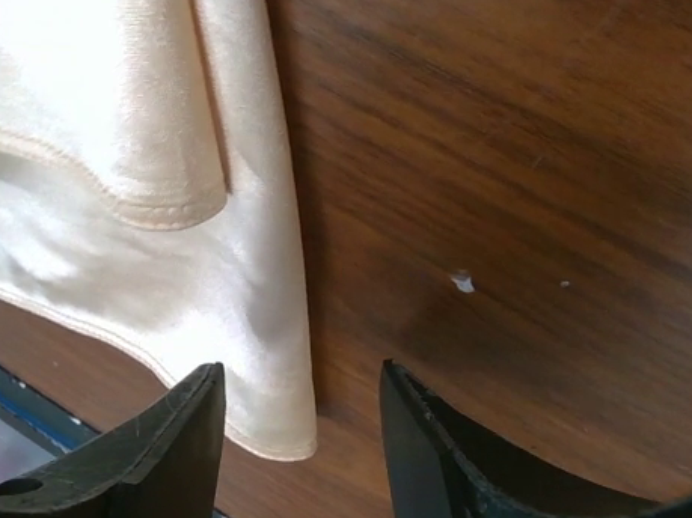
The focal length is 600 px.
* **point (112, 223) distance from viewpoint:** 173 mm.
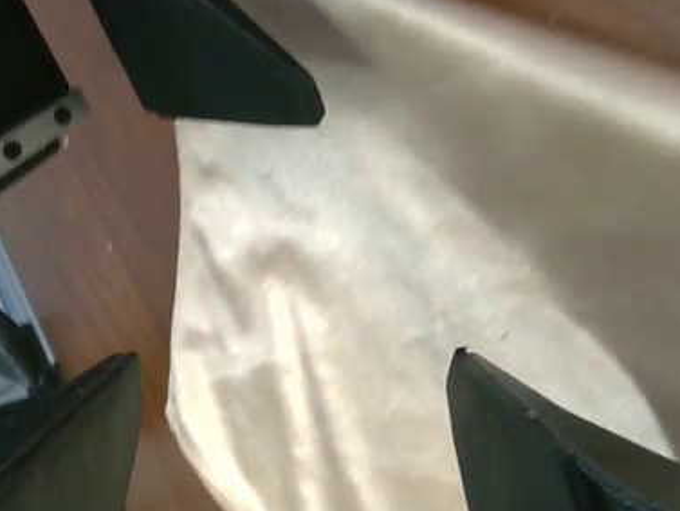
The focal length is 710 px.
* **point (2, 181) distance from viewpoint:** 206 mm.
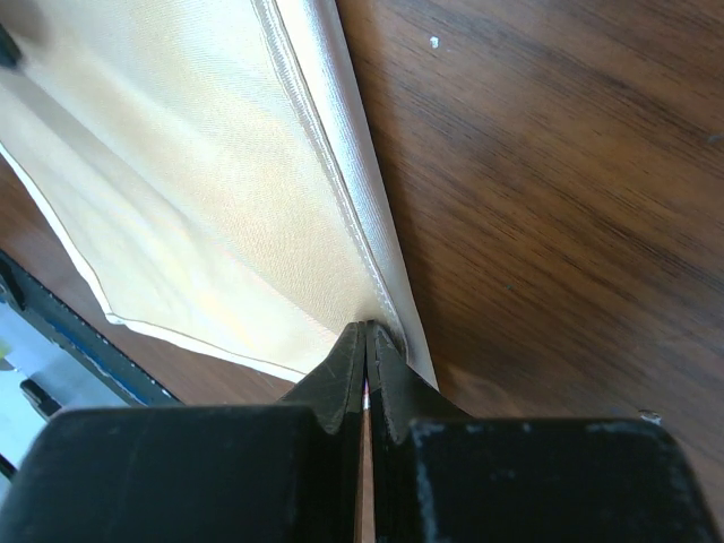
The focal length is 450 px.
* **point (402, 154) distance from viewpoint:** 106 mm.
